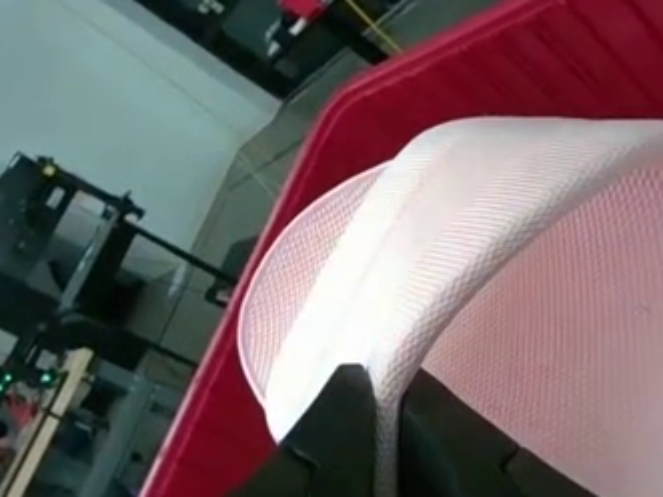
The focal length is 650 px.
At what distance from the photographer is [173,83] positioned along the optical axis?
4.870 meters

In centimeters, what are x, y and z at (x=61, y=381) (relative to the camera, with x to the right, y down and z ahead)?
(-120.6, 59.5, 283.2)

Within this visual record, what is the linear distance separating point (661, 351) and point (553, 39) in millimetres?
364

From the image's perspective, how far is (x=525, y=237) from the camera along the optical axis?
9.9 cm

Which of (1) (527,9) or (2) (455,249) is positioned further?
(1) (527,9)

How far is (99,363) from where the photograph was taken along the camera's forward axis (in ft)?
9.669

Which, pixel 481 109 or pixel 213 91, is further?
pixel 213 91

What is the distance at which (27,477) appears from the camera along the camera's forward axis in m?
2.653

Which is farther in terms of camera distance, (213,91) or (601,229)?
(213,91)

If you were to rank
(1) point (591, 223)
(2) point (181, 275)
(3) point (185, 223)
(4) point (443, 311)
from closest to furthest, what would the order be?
(4) point (443, 311)
(1) point (591, 223)
(2) point (181, 275)
(3) point (185, 223)

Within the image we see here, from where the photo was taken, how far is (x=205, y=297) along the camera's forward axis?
3.735m

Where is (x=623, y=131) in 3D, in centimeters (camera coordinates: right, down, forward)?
(4.8, -1.9, 10.9)

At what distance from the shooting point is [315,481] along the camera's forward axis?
0.209 ft

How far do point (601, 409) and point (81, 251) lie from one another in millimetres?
3354

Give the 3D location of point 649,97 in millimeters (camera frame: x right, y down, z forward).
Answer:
(228, -108, 472)

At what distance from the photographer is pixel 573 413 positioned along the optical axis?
14.8 cm

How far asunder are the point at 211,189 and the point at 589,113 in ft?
15.015

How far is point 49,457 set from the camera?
9.323 ft

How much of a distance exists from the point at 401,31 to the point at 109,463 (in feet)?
8.854

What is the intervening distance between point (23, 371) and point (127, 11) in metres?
2.854

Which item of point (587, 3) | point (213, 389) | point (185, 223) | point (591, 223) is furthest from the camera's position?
point (185, 223)

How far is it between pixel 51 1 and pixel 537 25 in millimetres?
4759

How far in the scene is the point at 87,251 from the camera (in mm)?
3119
